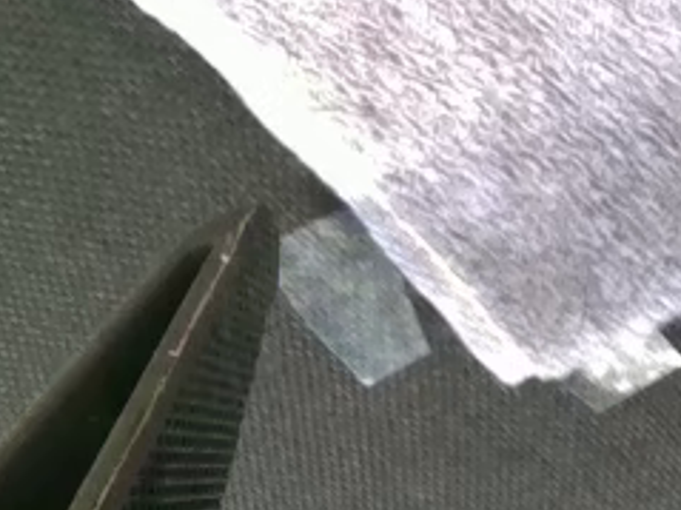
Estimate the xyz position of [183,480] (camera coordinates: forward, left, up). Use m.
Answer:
(0.096, 0.015, -0.022)

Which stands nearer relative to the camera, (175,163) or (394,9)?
(394,9)

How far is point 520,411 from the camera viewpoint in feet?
0.482

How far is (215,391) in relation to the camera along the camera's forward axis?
106 mm

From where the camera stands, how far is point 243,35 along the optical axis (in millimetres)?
121

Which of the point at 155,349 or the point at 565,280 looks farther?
the point at 565,280

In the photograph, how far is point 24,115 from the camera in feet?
0.473

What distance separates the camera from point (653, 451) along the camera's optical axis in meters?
0.144

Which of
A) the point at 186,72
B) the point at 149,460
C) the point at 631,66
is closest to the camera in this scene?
the point at 149,460

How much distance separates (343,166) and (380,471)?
0.061 m

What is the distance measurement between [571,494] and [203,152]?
0.267ft

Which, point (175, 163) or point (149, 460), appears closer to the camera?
point (149, 460)

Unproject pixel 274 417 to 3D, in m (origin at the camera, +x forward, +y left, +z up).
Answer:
(0.161, 0.010, -0.028)

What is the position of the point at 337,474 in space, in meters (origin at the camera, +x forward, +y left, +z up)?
(0.164, 0.000, -0.038)

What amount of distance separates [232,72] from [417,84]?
0.96 inches

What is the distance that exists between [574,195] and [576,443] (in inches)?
1.92

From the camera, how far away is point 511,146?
11.8cm

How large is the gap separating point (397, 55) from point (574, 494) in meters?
0.082

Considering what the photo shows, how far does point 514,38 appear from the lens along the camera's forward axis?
0.112 metres

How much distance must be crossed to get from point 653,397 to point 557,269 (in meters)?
0.032

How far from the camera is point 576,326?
0.124 m

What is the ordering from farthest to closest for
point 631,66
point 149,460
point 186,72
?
point 186,72 > point 631,66 > point 149,460

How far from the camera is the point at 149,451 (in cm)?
8.8
